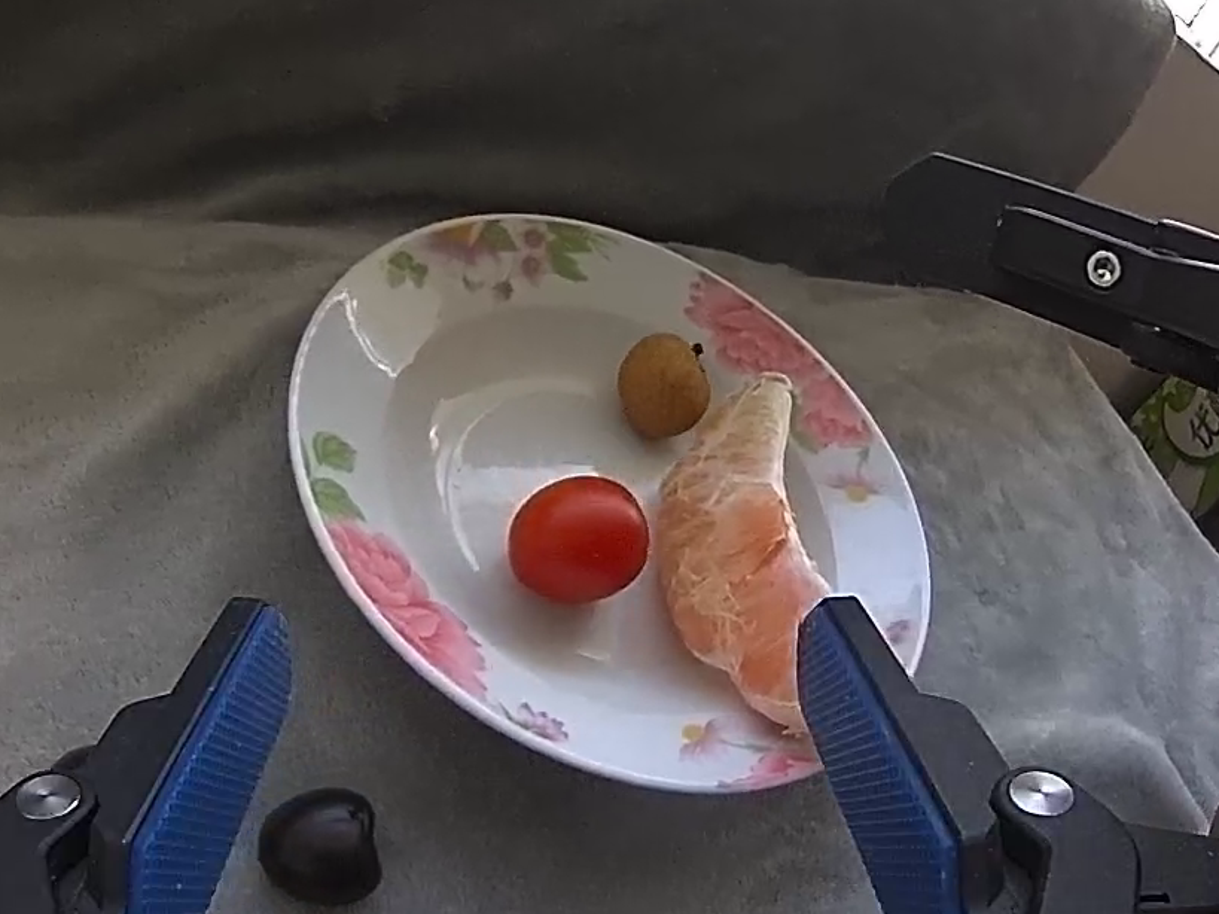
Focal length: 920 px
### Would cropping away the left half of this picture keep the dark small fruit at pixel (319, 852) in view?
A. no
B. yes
A

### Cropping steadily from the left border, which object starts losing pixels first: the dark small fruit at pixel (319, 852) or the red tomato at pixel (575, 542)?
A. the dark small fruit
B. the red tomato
A

